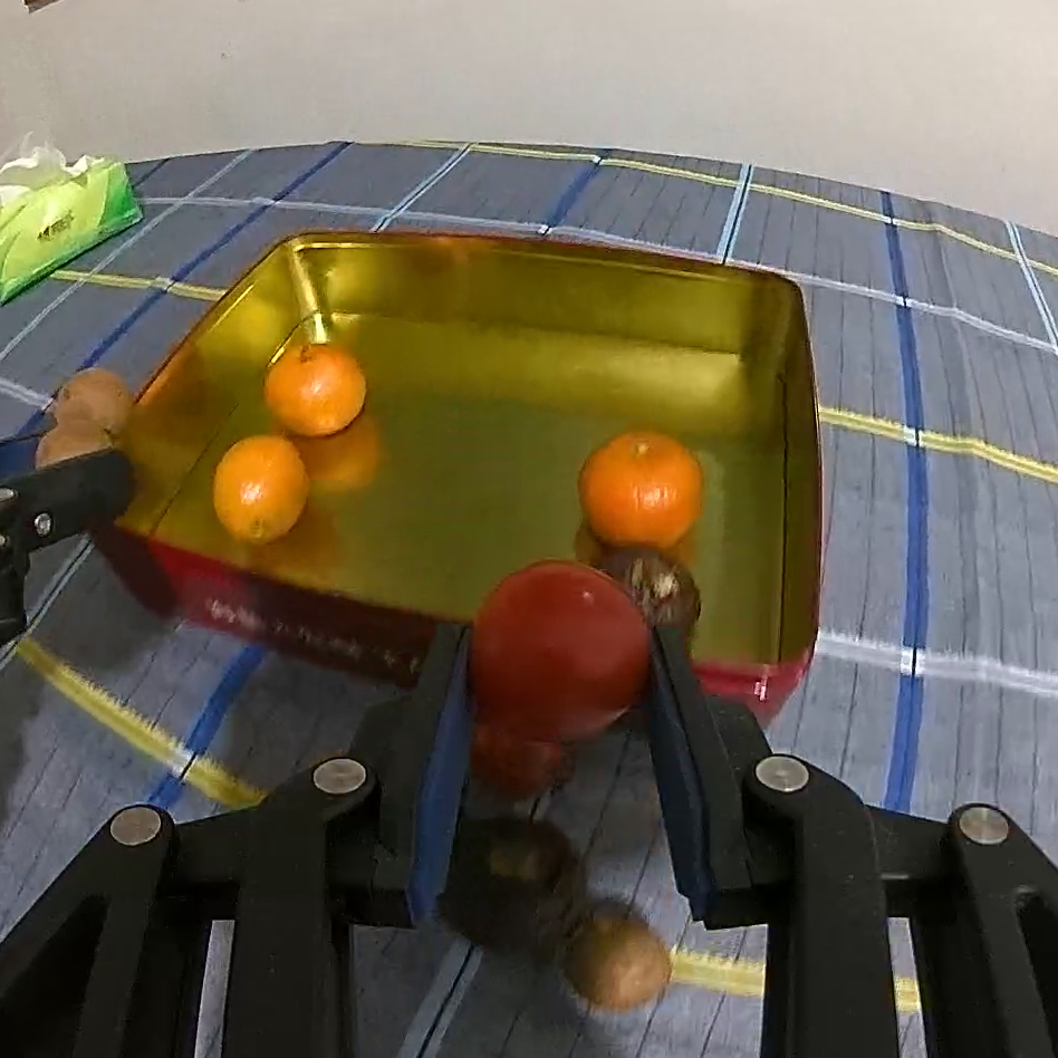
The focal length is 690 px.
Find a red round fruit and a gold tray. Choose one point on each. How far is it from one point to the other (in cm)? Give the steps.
Red round fruit: at (557, 656), depth ≈ 10.5 cm
Gold tray: at (501, 354), depth ≈ 30.7 cm
Offset across the image ≈ 8.5 cm
Depth offset = 30.7 - 10.5 = 20.2 cm
Distance = √(offset across the image² + depth offset²) = √(8.5² + 20.2²) = 21.9 cm
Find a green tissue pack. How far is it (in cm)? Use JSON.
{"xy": [48, 208], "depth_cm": 38.0}
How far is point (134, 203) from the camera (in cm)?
43.5
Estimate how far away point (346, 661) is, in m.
0.199
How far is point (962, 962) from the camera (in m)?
0.049
